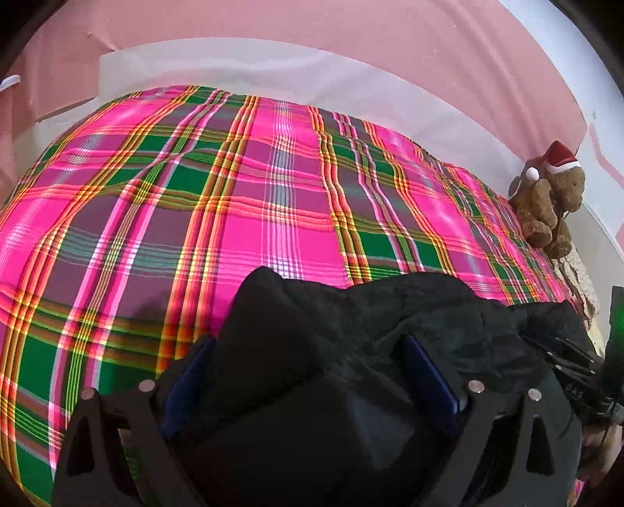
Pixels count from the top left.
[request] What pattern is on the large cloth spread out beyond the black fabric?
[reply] A multicoloured plaid
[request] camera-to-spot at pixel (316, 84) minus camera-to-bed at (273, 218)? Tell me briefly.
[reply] 22 cm more distance.
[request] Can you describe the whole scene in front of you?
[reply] A bed with a brightly coloured cover fills much of the view, with a puffy black fabric item on it close to my gripper. A brown teddy bear in a red and white hat sits off to the right. Pale pink and white surfaces curve around the far side of the bed.
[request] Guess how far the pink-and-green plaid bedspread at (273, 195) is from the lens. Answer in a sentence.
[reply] I'd say 23 cm.
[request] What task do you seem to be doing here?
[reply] I seem to be handling a puffy black fabric item on a bed.
